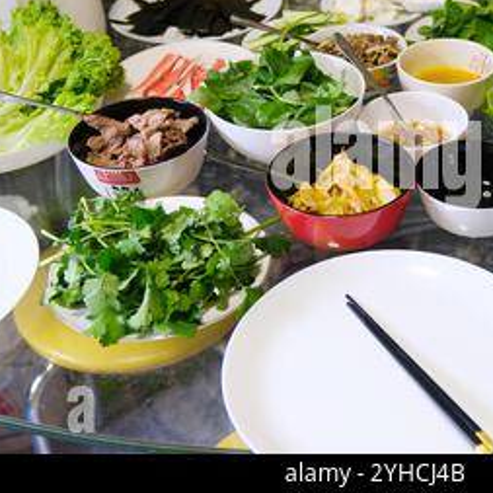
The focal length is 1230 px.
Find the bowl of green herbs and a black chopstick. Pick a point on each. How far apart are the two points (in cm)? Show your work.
Bowl of green herbs: at (156, 265), depth ≈ 99.4 cm
Black chopstick: at (427, 382), depth ≈ 95.8 cm
Offset across the image ≈ 23.4 cm
Depth offset = 99.4 − 95.8 = 3.6 cm
Straight-line distance = √(offset across the image² + depth offset²) = √(23.4² + 3.6²) = 23.7 cm
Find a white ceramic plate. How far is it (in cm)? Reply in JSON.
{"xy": [363, 384], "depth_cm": 96.8}
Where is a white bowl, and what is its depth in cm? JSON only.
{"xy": [207, 316], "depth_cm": 99.1}
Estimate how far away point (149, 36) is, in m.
1.423
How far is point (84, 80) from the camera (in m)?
1.251
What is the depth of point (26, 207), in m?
1.150
